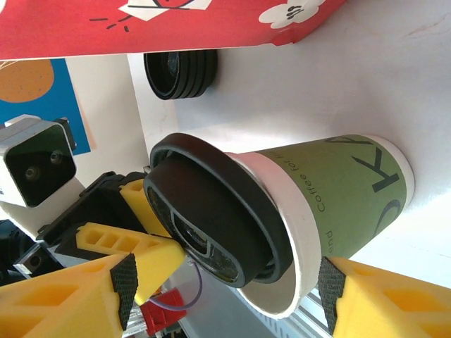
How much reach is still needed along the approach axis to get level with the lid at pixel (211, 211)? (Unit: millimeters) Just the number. 20
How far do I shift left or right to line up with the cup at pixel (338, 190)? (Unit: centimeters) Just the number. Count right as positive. +5
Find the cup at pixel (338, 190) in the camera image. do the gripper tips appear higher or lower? lower
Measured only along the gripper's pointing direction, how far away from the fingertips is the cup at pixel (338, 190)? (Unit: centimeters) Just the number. 4
